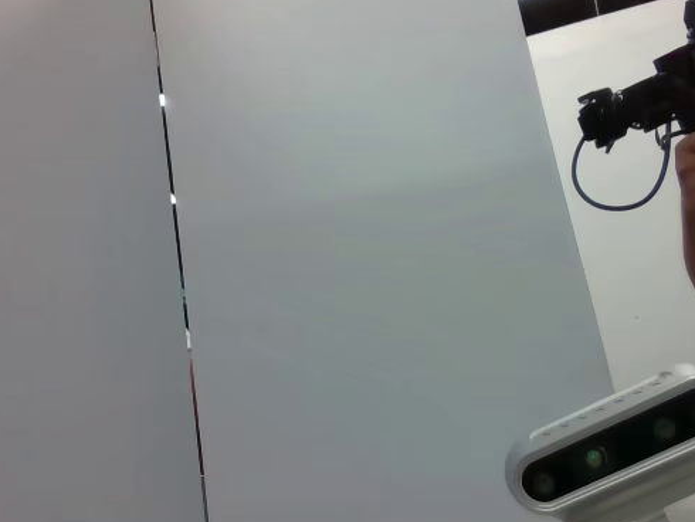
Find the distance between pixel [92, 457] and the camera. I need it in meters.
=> approx. 0.702m
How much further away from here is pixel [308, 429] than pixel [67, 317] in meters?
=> approx. 0.137m
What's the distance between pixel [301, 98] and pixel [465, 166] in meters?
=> approx. 0.214m
